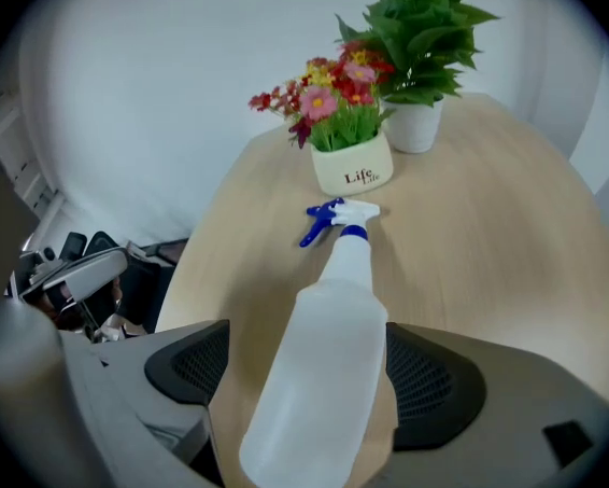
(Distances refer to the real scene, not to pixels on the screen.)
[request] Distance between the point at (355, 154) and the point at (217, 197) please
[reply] They're about 46.3 cm apart.
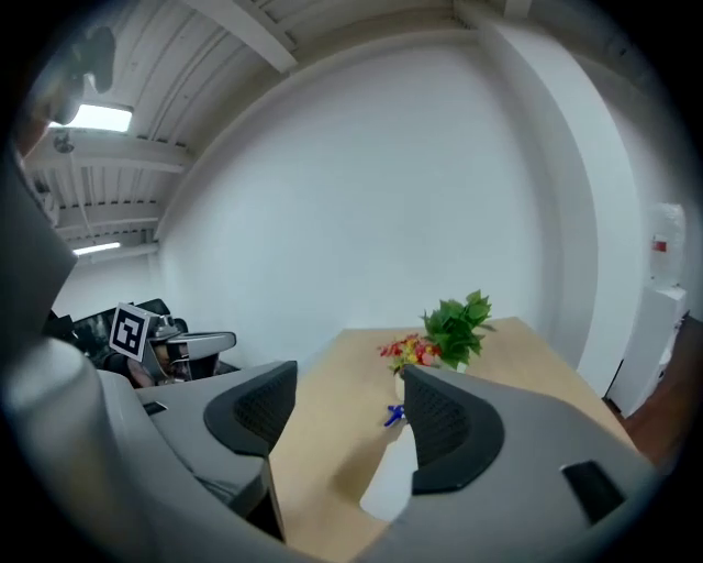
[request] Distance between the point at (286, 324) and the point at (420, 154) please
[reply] They're about 157.4 cm apart.
